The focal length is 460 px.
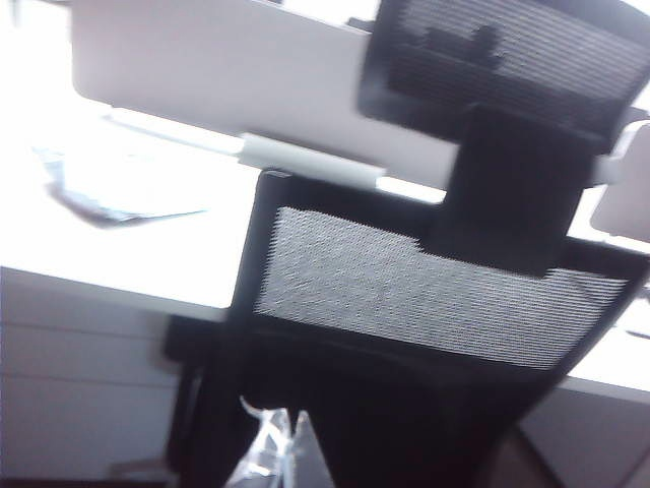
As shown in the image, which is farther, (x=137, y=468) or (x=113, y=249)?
(x=137, y=468)

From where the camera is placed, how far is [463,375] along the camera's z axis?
59.4cm

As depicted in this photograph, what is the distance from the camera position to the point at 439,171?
1250 mm

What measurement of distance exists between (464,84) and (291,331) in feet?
1.046

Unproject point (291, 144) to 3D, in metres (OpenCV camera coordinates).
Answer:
(-0.105, -0.253, 1.163)

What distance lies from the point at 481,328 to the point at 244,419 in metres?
0.330

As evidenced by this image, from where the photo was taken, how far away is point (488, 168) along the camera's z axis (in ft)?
1.263

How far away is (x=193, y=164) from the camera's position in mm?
1004

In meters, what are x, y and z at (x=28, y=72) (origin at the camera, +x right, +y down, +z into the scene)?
(-0.824, -0.466, 1.247)

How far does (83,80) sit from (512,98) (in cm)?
106.1

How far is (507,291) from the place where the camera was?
0.497 meters

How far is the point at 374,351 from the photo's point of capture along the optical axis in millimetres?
556

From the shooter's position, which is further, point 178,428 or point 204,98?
point 204,98

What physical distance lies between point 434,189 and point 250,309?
0.877 m

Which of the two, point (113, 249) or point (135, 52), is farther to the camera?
point (135, 52)

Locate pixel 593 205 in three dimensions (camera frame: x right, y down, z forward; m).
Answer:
(0.750, -0.114, 1.339)

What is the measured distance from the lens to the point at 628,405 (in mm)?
1295

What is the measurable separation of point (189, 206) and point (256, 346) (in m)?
0.341

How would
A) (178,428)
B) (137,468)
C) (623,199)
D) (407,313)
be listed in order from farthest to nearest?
1. (623,199)
2. (137,468)
3. (178,428)
4. (407,313)

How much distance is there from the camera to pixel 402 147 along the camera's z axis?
47.73 inches

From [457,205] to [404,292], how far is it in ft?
0.464

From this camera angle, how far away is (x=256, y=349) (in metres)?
0.543

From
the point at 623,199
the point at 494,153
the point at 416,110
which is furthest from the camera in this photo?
the point at 623,199
